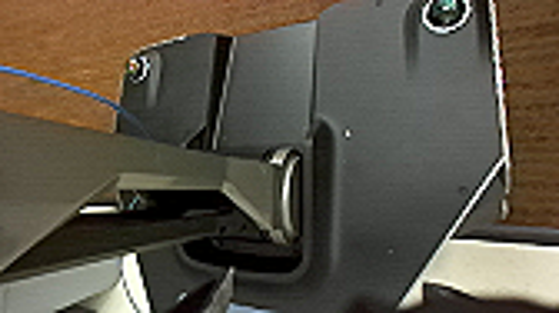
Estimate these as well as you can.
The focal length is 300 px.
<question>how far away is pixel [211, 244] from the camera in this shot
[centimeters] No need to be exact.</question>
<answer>49cm</answer>
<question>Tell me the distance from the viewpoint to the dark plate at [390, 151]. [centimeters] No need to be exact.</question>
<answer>39cm</answer>
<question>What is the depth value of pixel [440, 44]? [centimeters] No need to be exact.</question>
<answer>39cm</answer>
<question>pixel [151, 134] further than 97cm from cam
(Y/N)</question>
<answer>N</answer>
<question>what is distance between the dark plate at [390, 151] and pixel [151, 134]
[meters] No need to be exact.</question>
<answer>0.42m</answer>
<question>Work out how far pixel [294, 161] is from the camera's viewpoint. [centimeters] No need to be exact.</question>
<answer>36cm</answer>
